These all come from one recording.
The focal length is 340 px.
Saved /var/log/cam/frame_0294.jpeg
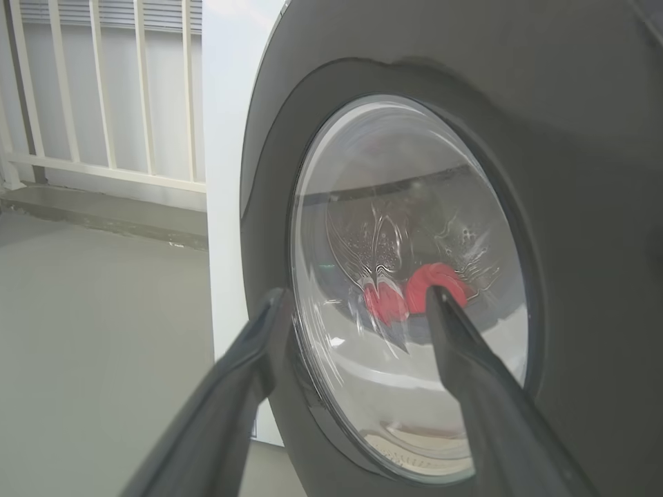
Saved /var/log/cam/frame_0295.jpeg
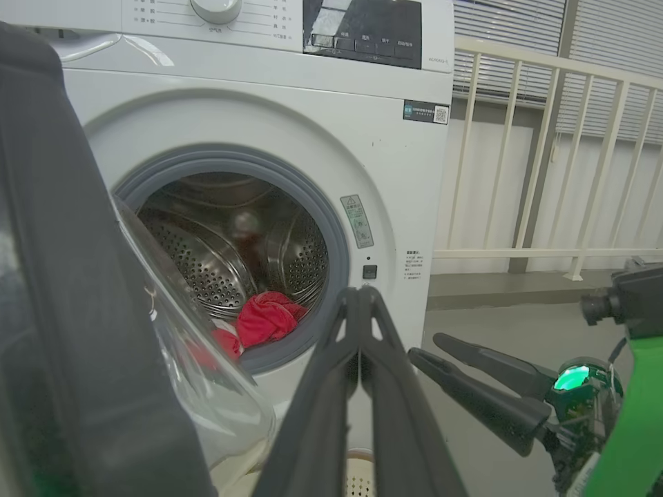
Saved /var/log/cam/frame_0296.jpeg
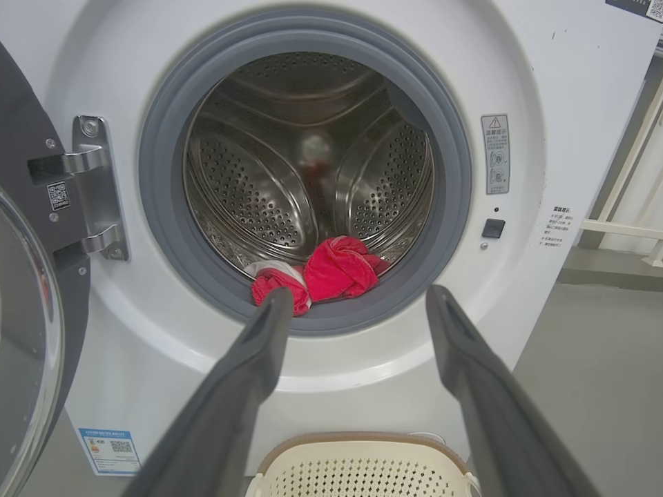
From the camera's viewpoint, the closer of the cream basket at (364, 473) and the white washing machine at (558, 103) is the white washing machine.
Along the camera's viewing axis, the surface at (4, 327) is 23 cm out.
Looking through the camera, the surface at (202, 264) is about 38 cm away.
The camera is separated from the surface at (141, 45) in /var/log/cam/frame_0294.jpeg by 121 cm.
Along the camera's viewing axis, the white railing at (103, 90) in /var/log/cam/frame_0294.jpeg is 129 cm out.
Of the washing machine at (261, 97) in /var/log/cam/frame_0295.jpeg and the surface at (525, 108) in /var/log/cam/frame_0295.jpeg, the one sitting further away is the surface at (525, 108) in /var/log/cam/frame_0295.jpeg.
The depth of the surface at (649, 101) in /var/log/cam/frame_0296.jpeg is 108 cm.
